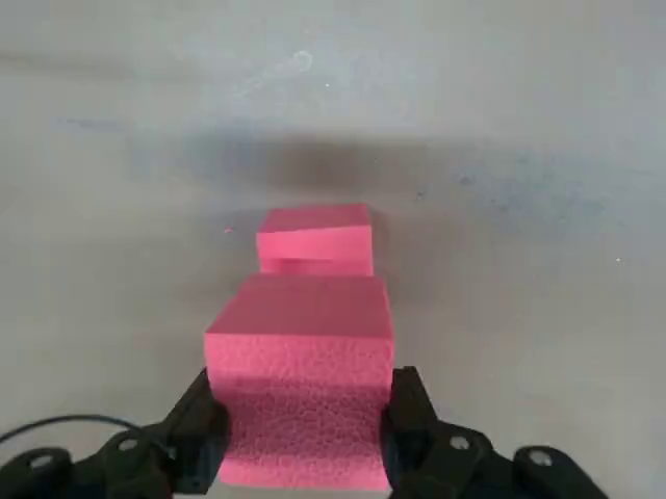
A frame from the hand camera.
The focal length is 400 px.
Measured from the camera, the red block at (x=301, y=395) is 0.122 m away.
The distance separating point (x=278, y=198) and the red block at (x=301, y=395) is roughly 0.169 m.
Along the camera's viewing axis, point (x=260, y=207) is 0.270 m out.
